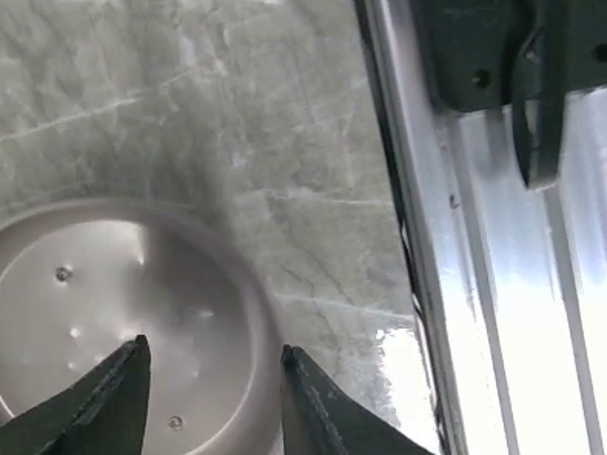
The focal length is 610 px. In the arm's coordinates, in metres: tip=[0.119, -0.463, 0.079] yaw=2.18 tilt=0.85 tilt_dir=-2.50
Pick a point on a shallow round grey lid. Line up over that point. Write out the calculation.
Shallow round grey lid: pixel (43, 327)
Spot straight below the gripper: (230, 322)
Error right in the image ≈ -0.065 m
Error up in the image ≈ -0.002 m
Image right, in the arm's axes = (cos(yaw), sin(yaw)) = (cos(2.18), sin(2.18)) = (-0.572, 0.820)
Image up, in the arm's axes = (-sin(yaw), cos(yaw)) = (-0.820, -0.572)
Move = error right · image right + error up · image up = -0.065 · (-0.572, 0.820) + (-0.002) · (-0.820, -0.572) = (0.039, -0.052) m
Target = tip + move = (0.119, -0.463) + (0.039, -0.052) = (0.158, -0.515) m
Distance to move = √(0.039² + (-0.052)²) = 0.065 m
Lined up already (within 0.02 m)? 0.065 ≥ 0.02, so no
